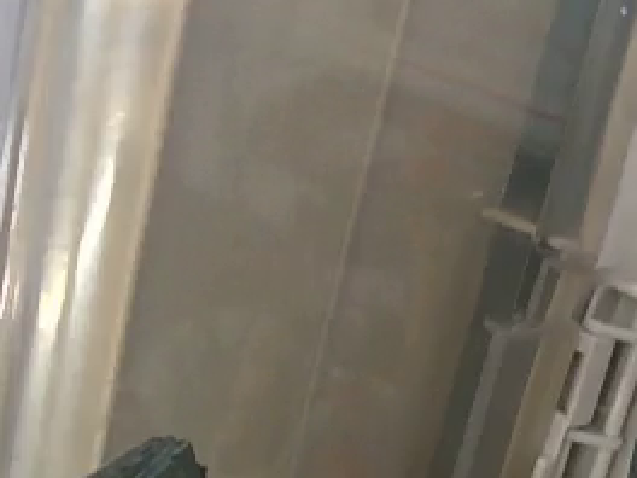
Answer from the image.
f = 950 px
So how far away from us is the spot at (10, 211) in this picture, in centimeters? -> 16.2 cm
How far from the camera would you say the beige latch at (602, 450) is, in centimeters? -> 20.0 cm
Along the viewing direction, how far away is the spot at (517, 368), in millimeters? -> 203 mm
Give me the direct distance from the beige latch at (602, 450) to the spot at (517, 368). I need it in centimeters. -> 2.6 cm
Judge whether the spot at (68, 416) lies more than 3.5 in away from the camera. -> Yes
